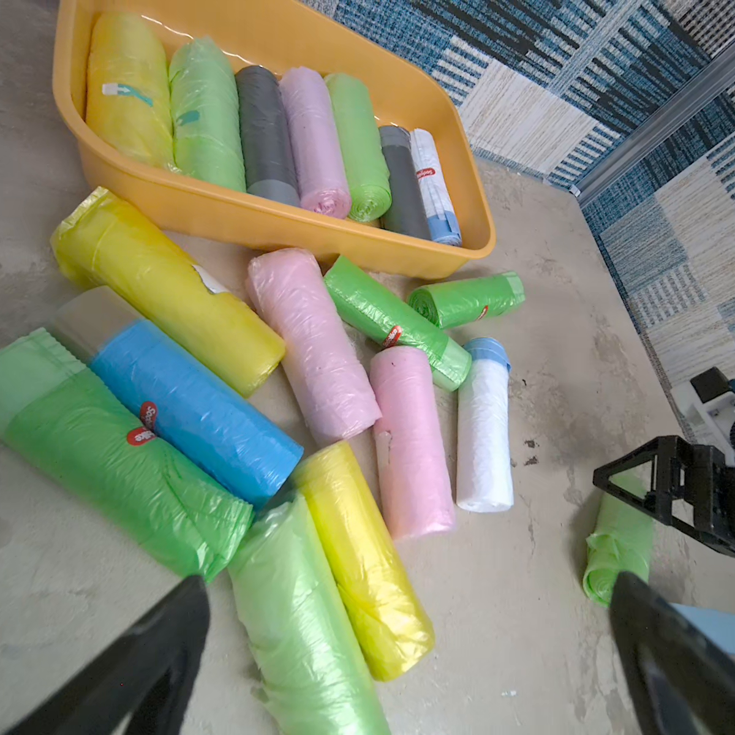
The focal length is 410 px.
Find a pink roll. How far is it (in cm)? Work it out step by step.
Position in the image: (409, 448)
Edge pixels: (391, 347), (422, 535)
Span in the image = √((422 - 391)² + (535 - 347)²) = 191 px
Real span ≈ 12.9 cm
Depth = focal length · real span / span in the image = 410 · 12.9 / 191 = 27.7 cm
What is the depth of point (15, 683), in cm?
18.1
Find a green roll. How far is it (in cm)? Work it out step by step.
Position in the image: (372, 310)
Edge pixels: (326, 274), (464, 379)
Span in the image = √((464 - 326)² + (379 - 274)²) = 173 px
Real span ≈ 14.2 cm
Depth = focal length · real span / span in the image = 410 · 14.2 / 173 = 33.7 cm
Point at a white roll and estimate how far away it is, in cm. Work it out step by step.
Position in the image: (482, 414)
Edge pixels: (485, 338), (485, 512)
Span in the image = 512 - 338 = 174 px
Real span ≈ 14.5 cm
Depth = focal length · real span / span in the image = 410 · 14.5 / 174 = 34.2 cm
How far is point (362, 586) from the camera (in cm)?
24.2
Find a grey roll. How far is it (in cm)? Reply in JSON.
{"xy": [270, 172], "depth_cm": 31.5}
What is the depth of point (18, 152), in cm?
27.0
